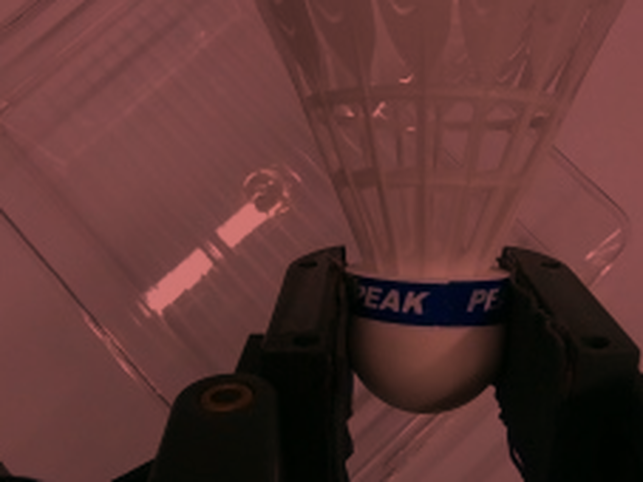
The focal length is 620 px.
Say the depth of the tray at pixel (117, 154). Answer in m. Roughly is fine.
0.31 m
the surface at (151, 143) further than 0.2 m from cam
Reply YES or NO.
YES
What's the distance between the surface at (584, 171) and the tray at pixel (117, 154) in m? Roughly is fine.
0.22 m
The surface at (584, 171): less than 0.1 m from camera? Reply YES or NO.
NO
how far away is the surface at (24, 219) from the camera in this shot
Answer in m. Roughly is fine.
0.31 m
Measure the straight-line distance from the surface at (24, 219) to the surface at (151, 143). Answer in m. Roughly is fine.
0.07 m
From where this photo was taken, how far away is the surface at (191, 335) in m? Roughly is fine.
0.29 m
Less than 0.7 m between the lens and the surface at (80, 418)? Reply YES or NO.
YES
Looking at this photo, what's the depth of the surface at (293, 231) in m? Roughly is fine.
0.29 m
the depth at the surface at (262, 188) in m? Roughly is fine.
0.30 m
